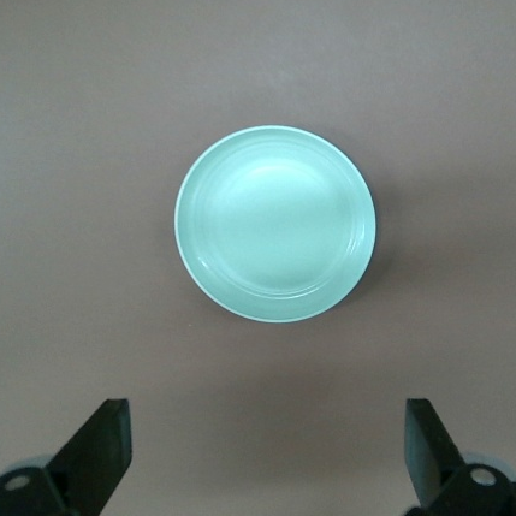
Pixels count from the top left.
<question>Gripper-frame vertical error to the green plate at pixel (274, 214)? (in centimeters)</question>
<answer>5 up</answer>
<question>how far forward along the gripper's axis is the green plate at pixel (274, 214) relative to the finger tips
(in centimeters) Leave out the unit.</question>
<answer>32</answer>
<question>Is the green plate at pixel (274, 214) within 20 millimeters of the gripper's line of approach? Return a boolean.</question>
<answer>False</answer>
